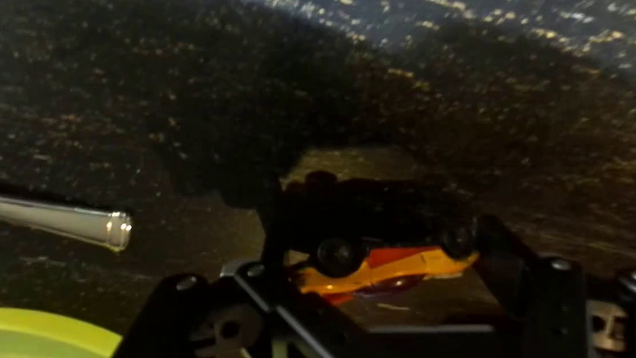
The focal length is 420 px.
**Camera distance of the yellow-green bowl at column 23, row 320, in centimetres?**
16.4 centimetres

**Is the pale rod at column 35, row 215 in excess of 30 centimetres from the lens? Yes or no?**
no

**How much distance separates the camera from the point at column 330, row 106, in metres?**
0.153 metres

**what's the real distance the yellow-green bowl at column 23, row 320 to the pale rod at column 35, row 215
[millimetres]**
46 millimetres

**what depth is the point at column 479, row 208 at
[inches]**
6.9 inches

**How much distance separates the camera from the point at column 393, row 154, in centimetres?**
16.2 centimetres

